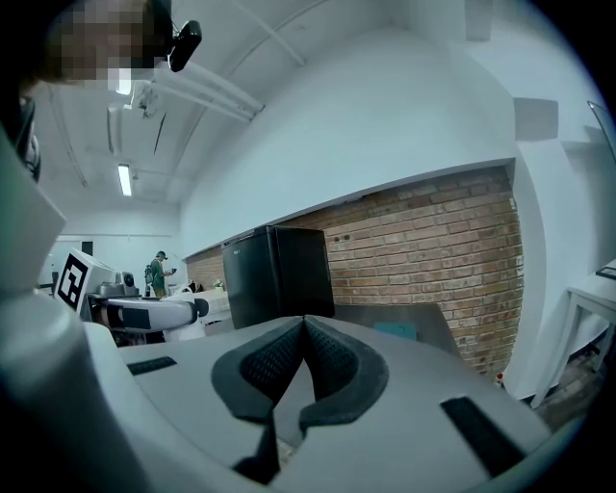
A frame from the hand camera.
Question: Depth difference? the spot at (250, 202) vs. the spot at (397, 261). Use inches.
Answer: 22.3 inches

Question: From the camera's point of view, which is nearer: the spot at (243, 291) or the spot at (365, 114)?
Answer: The spot at (243, 291)

Question: Could you estimate how far the spot at (409, 287) is from the camera in inches?
Answer: 27.3 inches

Question: how far away is the spot at (218, 246) from the camera in this shot
Use inches.
Answer: 78.6 inches

Question: Find the distance between the spot at (376, 255) and the camera. Use inches.
Answer: 31.8 inches

Question: Could you work out the distance between the spot at (218, 246) and the spot at (397, 261) in inches?
Answer: 87.6 inches

